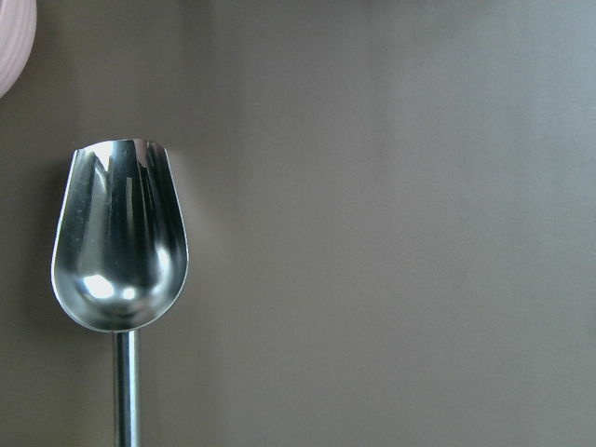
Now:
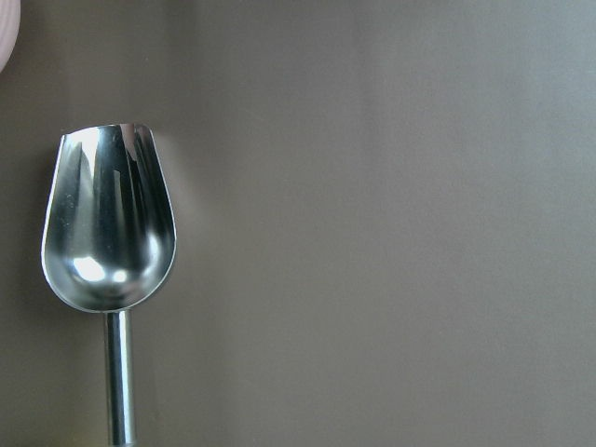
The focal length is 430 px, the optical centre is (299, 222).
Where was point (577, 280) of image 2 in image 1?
[572, 308]
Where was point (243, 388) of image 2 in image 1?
[246, 406]
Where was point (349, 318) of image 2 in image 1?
[353, 340]
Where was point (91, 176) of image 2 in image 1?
[102, 191]
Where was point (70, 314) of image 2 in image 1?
[75, 326]
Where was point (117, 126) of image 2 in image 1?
[130, 141]
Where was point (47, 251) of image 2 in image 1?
[57, 268]
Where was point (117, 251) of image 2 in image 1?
[126, 267]
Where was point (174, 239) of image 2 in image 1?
[186, 260]
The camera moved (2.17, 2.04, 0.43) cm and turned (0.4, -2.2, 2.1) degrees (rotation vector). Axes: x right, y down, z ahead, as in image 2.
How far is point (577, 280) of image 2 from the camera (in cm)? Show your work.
Same point in image 1: (572, 308)
Lens distortion: small
Without the rotation = (572, 308) rotated by (-0.4, 2.2, -2.1) degrees = (599, 303)
Disparity in y = 303 − 280 = 23 px
Pixels from centre = 303 − 222 = 81 px
Depth = (focal length × move down − pixels from centre × move ahead) ÷ disparity = (430 × 2.04 − 81 × 0.43) ÷ 23 = (877.2 − 34.83) ÷ 23 = 842.37 ÷ 23 = 36.6 cm
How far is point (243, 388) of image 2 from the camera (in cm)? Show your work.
Same point in image 1: (246, 406)
Lens distortion: small
Without the rotation = (246, 406) rotated by (-0.4, 2.2, -2.1) degrees = (269, 410)
Disparity in x = 269 − 243 = 26 px
Pixels from centre = 269 − 299 = -30 px
Depth = (focal length × move right − pixels from centre × move ahead) ÷ disparity = (430 × 2.17 − (-30) × 0.43) ÷ 26 = (933.1 − (-12.9)) ÷ 26 = 946 ÷ 26 = 36.4 cm
